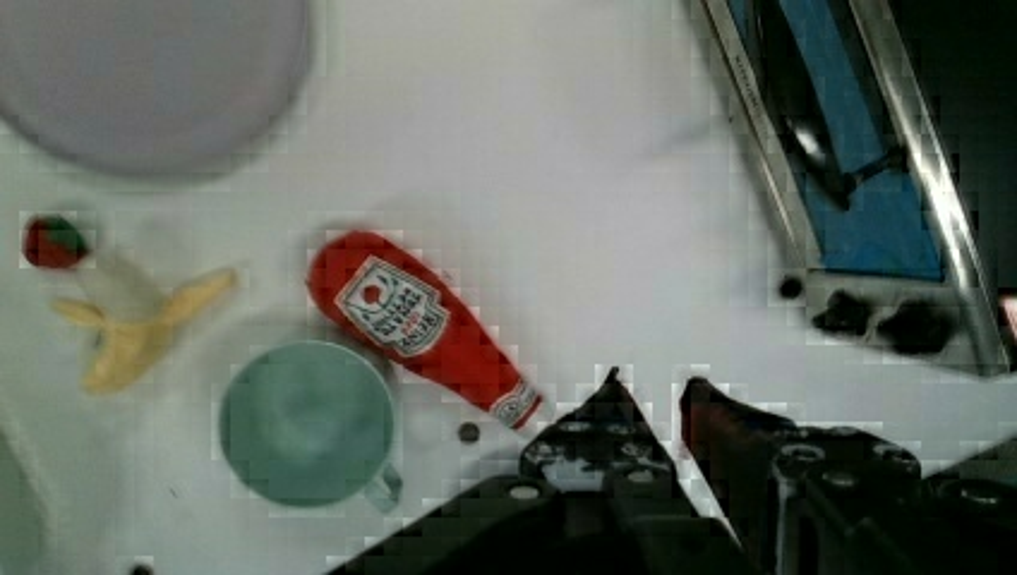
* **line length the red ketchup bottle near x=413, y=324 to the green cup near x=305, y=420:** 95 millimetres.
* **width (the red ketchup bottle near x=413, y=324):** 52 millimetres.
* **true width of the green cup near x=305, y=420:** 104 millimetres.
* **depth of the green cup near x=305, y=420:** 462 millimetres.
